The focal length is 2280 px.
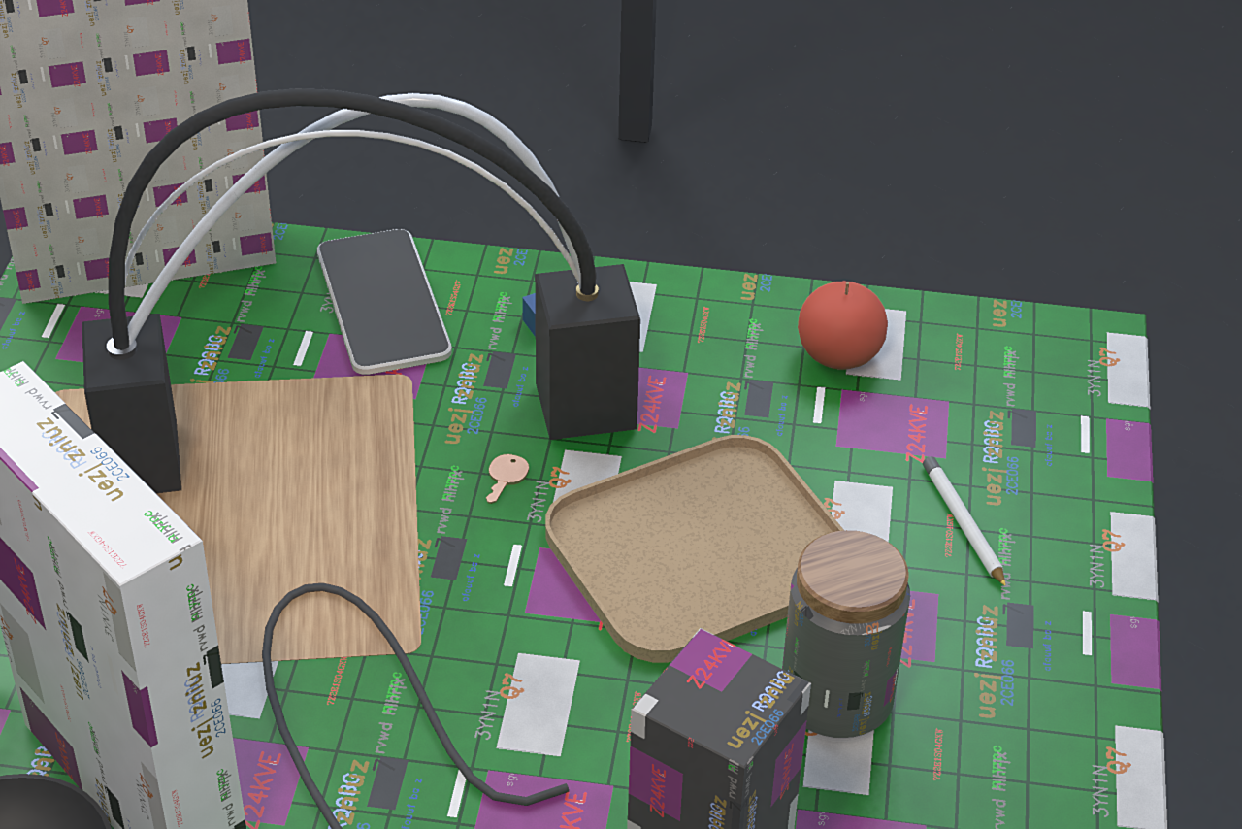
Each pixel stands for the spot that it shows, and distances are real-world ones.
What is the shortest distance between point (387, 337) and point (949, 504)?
1.457 ft

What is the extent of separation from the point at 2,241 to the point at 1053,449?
5.799 ft

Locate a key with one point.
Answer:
(506, 474)

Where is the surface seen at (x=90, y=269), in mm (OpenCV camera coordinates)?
(-410, -112, 1760)

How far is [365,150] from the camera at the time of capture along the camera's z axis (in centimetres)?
316.2

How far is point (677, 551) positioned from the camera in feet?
5.190

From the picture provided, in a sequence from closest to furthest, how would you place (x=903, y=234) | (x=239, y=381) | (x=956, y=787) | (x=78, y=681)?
(x=78, y=681)
(x=956, y=787)
(x=239, y=381)
(x=903, y=234)

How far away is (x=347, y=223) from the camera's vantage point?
9.984 ft

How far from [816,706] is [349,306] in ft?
1.739

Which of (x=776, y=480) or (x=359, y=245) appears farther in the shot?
(x=359, y=245)

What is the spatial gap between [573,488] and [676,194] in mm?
1519

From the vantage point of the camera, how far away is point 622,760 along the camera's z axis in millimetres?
1452

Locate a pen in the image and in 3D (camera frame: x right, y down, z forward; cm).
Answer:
(964, 519), at (24.2, 7.4, 160.1)

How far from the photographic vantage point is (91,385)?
154.1cm

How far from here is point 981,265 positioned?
3.005 m

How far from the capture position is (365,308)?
1.757 metres

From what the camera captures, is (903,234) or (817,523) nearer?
(817,523)

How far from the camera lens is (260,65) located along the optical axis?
3.307 metres

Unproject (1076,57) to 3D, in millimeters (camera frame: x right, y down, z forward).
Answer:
(673, -527, 3362)
